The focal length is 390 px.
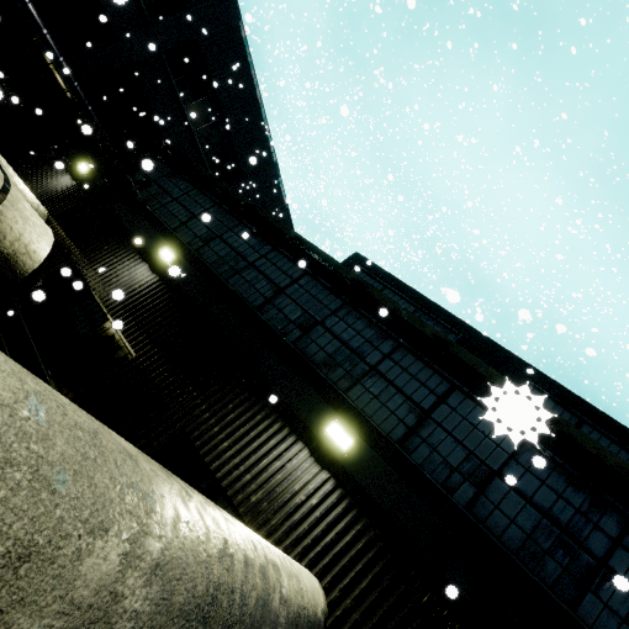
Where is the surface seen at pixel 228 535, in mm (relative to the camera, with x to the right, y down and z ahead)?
(-450, 1179, 2105)

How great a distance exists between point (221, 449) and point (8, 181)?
5690 millimetres

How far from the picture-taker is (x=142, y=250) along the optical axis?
9.70 m

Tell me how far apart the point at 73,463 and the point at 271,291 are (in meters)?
7.35

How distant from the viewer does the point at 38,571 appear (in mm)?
896

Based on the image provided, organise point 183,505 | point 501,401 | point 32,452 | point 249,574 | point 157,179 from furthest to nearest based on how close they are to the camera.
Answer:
point 157,179, point 249,574, point 183,505, point 501,401, point 32,452

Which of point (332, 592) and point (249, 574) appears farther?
point (332, 592)

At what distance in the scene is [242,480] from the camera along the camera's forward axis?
5832 millimetres

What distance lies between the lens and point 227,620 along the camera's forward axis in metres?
1.87

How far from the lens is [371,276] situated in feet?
40.3

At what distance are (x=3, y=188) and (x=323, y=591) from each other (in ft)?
25.2

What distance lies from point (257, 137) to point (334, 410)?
20.0 meters

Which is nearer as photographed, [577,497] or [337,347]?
[577,497]

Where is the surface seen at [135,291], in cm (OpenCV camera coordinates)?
(-392, -50, 881)

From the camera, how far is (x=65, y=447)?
3.49 ft

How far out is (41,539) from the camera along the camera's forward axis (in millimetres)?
905

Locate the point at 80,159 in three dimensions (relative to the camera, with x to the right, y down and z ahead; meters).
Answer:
(-7.66, -5.10, 13.33)

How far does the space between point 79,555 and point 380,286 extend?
11.4m

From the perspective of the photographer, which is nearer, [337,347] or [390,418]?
[390,418]

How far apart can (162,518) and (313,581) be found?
3848mm

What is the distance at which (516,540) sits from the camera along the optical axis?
4.91m

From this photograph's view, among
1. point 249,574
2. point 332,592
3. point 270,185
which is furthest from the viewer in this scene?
point 270,185

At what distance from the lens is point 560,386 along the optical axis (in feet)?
29.4
